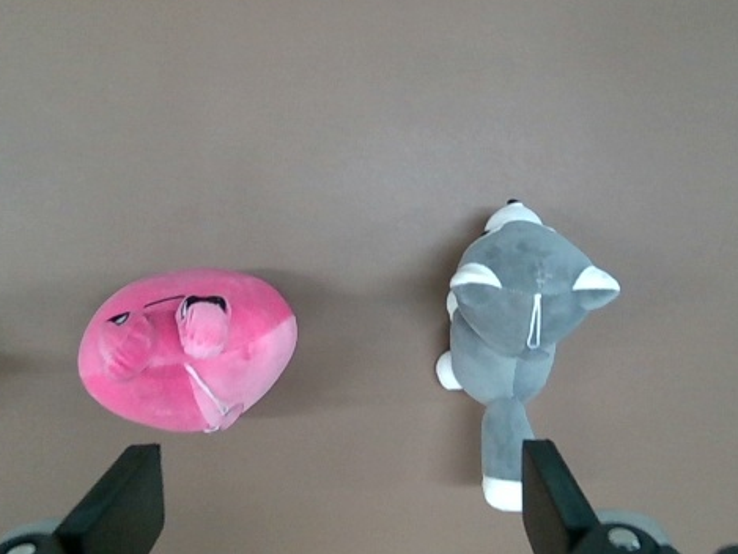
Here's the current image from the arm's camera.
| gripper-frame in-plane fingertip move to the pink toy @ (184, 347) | Left: 134 millimeters; down: 60 millimeters. |
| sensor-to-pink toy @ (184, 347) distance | 453 millimeters. |
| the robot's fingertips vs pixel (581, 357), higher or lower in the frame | Lower. |
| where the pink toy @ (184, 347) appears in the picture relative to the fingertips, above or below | Above. |
